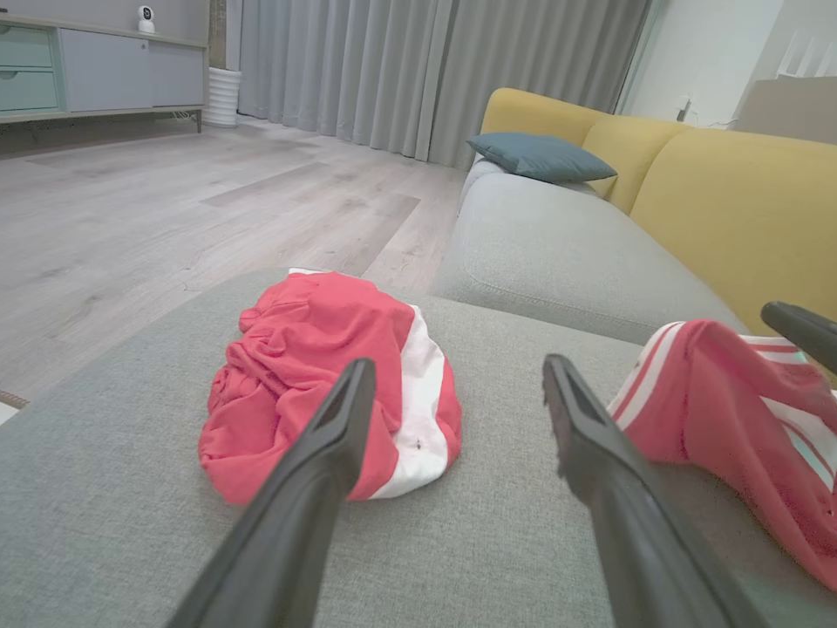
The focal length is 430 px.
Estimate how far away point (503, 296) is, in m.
0.663
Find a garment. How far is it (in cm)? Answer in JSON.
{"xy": [724, 404], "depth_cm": 21.7}
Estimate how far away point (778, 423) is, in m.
0.224
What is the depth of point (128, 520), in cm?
20.3
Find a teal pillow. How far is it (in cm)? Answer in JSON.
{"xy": [539, 158], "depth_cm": 164.5}
